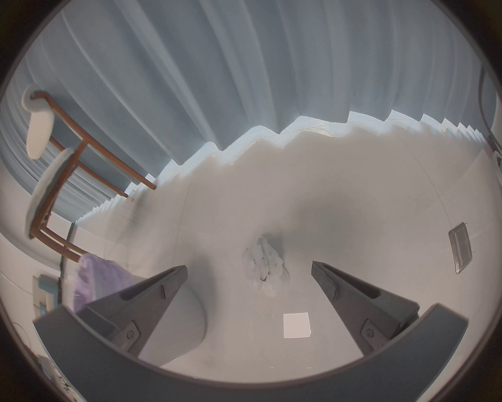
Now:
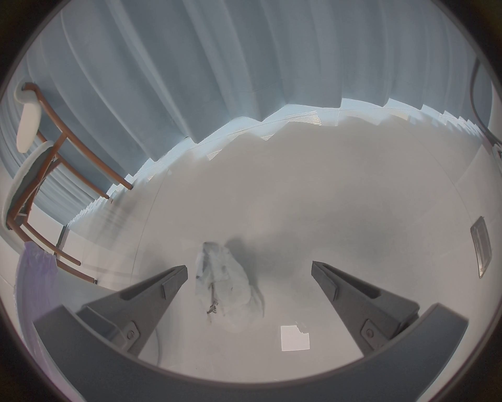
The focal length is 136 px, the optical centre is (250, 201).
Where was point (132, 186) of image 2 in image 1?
[156, 186]
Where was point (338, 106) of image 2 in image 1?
[345, 119]
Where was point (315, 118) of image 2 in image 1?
[324, 129]
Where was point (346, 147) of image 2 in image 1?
[349, 159]
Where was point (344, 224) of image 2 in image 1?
[345, 223]
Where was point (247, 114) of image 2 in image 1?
[265, 124]
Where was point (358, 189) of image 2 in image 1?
[356, 196]
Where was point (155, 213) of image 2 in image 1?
[188, 213]
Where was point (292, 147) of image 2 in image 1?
[306, 158]
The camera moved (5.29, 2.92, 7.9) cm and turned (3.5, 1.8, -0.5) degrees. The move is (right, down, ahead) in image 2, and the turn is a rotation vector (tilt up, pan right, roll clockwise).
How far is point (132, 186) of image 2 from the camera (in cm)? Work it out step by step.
Same point in image 1: (156, 186)
Lens distortion: too large to triangulate
Depth ≈ 51.1 cm
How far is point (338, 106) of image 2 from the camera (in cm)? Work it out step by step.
Same point in image 1: (345, 119)
Lens distortion: too large to triangulate
Depth ≈ 30.5 cm
